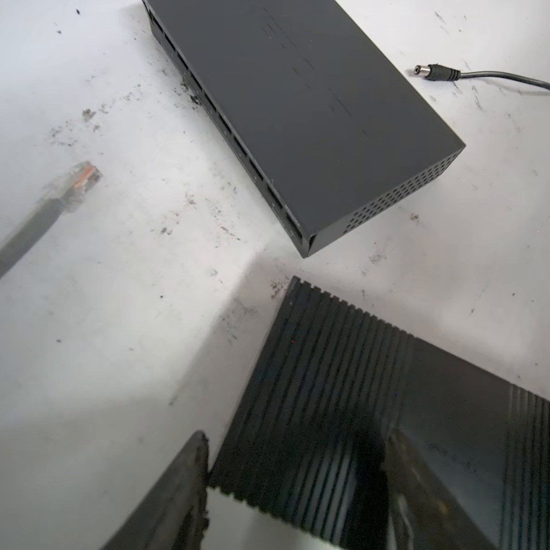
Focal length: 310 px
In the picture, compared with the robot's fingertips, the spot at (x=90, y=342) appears higher.
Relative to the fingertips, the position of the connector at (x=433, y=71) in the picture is higher.
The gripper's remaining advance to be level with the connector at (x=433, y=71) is 0.179 m.
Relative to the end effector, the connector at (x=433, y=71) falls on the right.
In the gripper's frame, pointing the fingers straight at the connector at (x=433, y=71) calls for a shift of 0.096 m right and 0.106 m up.
